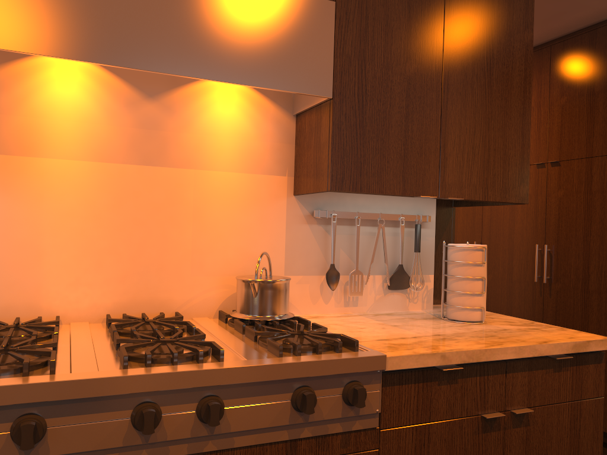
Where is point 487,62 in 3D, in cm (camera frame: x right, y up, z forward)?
(70, 63, 199)

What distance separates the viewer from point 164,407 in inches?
45.9

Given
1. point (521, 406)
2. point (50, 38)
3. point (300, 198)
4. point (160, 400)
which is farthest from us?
point (300, 198)

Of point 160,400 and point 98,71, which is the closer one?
point 160,400

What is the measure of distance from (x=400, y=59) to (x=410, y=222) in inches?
27.4

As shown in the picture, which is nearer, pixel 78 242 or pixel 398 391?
pixel 398 391

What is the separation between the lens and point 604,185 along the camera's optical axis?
124 inches

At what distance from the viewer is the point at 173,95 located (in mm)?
1817

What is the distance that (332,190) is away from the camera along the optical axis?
1.73 metres

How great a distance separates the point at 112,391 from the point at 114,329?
0.40 meters

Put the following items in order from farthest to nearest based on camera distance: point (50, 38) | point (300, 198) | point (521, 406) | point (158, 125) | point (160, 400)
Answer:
point (300, 198)
point (158, 125)
point (521, 406)
point (50, 38)
point (160, 400)

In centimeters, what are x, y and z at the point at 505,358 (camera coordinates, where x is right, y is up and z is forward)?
(60, -39, 155)

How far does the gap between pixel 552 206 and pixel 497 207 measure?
0.50m

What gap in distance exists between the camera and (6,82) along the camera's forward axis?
63.4 inches

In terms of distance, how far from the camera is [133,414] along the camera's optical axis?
113cm

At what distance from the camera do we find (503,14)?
2024 millimetres

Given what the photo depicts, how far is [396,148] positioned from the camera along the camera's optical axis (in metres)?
1.83

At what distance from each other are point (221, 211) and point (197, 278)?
25 centimetres

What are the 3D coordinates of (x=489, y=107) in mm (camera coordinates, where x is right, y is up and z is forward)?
(710, 457, 2001)

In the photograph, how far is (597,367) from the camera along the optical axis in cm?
175

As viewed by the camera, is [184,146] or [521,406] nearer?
[521,406]

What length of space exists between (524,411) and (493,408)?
0.11 meters

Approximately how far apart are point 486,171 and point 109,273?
141cm
